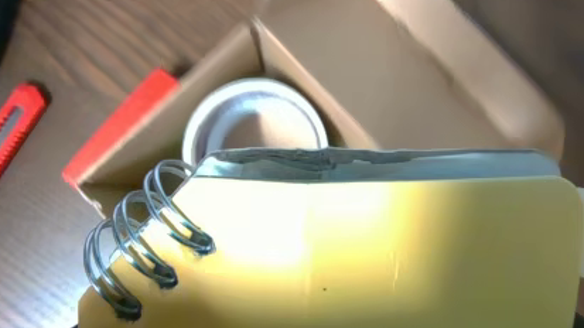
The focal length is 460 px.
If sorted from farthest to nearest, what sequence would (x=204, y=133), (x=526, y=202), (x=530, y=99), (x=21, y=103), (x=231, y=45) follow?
(x=21, y=103), (x=530, y=99), (x=204, y=133), (x=231, y=45), (x=526, y=202)

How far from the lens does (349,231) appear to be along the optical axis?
68mm

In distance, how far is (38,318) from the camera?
36.1 cm

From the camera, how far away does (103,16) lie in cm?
37.5

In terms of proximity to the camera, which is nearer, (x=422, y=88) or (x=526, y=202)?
(x=526, y=202)

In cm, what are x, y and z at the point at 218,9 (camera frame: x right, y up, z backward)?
(-5.8, 12.4, -37.4)

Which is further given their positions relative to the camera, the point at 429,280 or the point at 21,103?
the point at 21,103

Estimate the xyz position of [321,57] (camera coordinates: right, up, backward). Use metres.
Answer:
(0.019, 0.066, -0.281)

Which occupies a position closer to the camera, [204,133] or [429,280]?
[429,280]

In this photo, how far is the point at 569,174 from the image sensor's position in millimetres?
361

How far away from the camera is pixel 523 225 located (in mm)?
66

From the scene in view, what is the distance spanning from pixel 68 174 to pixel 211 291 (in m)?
0.291

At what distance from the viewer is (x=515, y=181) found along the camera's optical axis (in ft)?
0.215

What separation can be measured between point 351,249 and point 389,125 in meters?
0.221

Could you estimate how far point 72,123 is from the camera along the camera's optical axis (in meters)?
0.369

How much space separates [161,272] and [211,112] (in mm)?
232

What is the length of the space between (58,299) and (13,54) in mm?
191

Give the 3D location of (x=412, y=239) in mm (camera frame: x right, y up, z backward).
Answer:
(18, -11, -67)

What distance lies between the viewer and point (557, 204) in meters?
0.065

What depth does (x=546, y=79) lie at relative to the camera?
368 millimetres

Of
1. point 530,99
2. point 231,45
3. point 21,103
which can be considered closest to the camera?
point 231,45

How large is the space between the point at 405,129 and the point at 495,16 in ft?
0.549

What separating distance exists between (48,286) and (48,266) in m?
0.015
